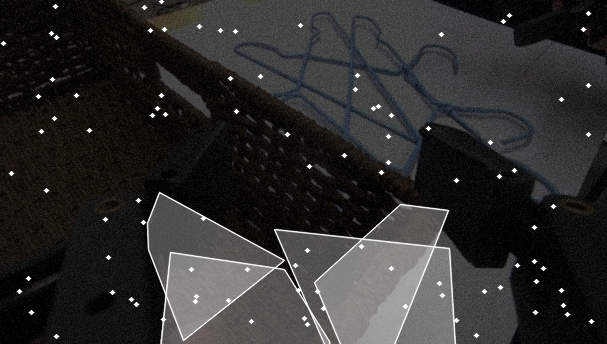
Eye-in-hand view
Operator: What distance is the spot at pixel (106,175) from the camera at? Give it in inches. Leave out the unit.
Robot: 10.1
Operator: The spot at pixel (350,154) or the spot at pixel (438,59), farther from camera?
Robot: spot at pixel (438,59)
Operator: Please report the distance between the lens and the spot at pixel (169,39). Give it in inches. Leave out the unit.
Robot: 7.9
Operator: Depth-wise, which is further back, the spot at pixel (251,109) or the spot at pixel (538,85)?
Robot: spot at pixel (538,85)
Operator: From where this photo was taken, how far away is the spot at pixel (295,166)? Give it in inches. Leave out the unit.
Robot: 6.5
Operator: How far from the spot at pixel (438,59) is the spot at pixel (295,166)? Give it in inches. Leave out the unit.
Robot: 14.1
